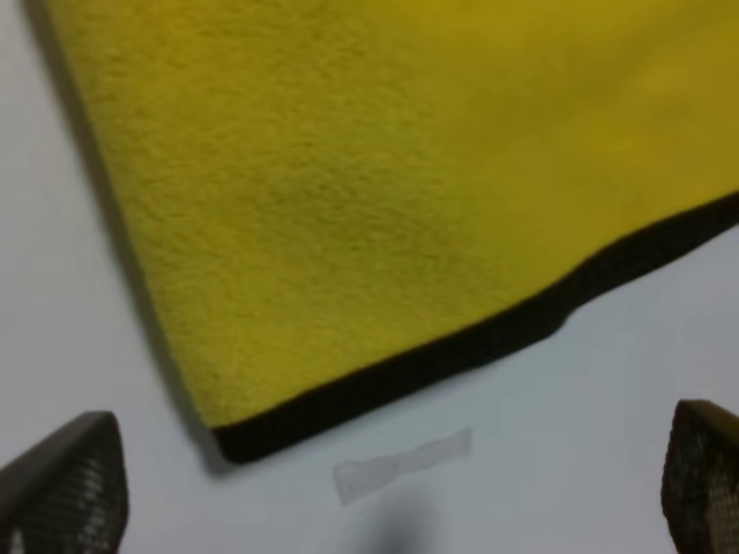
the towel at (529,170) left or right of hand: right
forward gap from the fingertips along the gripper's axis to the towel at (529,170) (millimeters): 55
